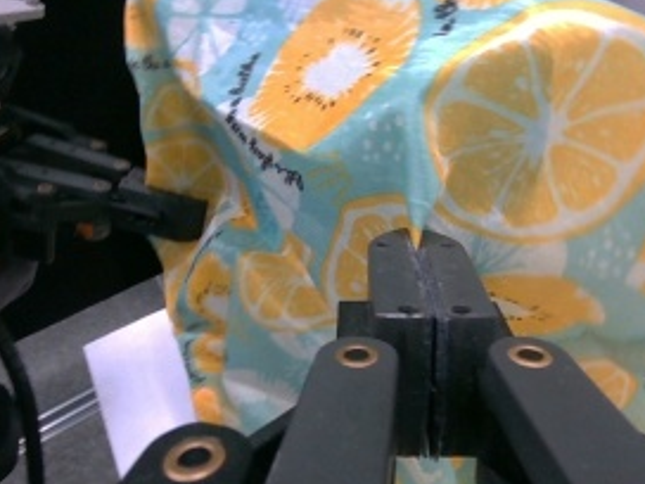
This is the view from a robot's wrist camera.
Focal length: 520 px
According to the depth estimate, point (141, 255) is 141.9 cm from the camera.
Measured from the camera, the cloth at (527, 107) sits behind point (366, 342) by 4.3 cm.
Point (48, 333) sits 152.6 cm from the camera.
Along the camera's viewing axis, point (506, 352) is 6.8 cm out.
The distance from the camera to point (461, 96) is 11.3 cm.
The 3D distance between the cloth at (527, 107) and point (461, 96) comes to 1.6 cm.
